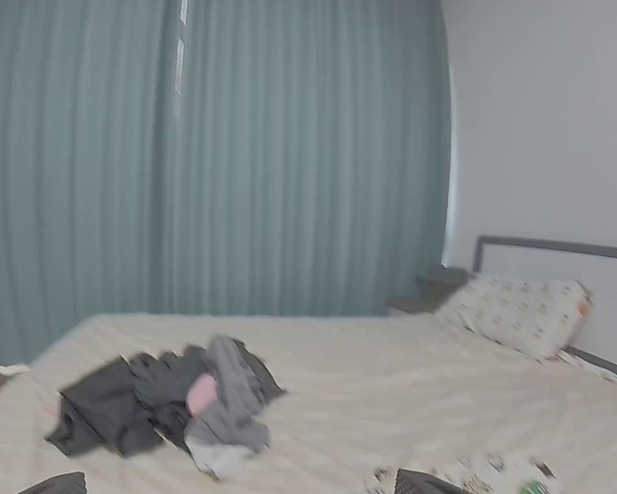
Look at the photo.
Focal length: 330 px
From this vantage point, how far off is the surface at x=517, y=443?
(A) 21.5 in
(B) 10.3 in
(A) 21.5 in

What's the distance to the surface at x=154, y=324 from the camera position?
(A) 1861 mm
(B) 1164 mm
(B) 1164 mm

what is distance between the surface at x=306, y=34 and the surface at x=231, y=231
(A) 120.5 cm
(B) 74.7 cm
(A) 120.5 cm

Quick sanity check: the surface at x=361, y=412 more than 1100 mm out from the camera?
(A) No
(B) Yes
(A) No

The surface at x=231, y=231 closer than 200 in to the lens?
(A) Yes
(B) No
(A) Yes

